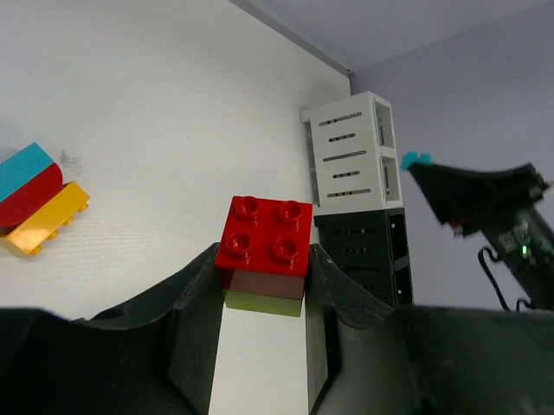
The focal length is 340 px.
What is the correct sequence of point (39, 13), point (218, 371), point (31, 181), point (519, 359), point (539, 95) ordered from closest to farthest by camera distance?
point (519, 359)
point (31, 181)
point (39, 13)
point (218, 371)
point (539, 95)

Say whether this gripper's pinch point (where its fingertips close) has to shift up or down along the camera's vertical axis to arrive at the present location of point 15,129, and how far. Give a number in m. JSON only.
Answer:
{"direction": "up", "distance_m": 0.083}

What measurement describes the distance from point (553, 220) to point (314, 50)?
1.820 ft

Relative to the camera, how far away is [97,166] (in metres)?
0.315

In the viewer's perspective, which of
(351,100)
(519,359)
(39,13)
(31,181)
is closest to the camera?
(519,359)

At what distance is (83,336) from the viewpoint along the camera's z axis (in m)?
0.044

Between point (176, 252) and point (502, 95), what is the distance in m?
0.677

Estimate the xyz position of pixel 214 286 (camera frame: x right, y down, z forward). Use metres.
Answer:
(-0.021, 0.026, 0.121)

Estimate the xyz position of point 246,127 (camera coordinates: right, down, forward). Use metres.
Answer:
(-0.039, -0.122, 0.486)

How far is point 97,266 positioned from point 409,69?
29.41 inches

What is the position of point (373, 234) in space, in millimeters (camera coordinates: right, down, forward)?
(159, 35, 538)

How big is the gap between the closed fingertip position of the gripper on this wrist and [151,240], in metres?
0.236

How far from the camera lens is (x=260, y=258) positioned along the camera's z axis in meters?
0.119

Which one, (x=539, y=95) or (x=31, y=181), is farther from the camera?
(x=539, y=95)

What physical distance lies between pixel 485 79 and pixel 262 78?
1.525ft

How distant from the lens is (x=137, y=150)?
13.68 inches

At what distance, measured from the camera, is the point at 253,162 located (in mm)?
489

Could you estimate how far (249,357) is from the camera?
448 mm

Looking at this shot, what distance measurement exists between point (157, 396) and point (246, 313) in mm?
393

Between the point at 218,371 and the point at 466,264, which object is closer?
the point at 218,371

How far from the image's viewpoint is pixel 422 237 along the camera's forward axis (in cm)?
74.9

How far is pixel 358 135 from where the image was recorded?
539 mm

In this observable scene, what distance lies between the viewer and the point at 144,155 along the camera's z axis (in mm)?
353

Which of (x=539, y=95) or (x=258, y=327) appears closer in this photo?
(x=258, y=327)

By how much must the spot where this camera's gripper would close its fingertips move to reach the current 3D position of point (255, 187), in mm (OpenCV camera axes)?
(-20, -54, 340)

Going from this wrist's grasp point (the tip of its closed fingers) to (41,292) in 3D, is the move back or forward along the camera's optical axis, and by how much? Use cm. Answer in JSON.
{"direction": "forward", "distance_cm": 12.0}

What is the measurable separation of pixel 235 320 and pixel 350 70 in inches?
26.01
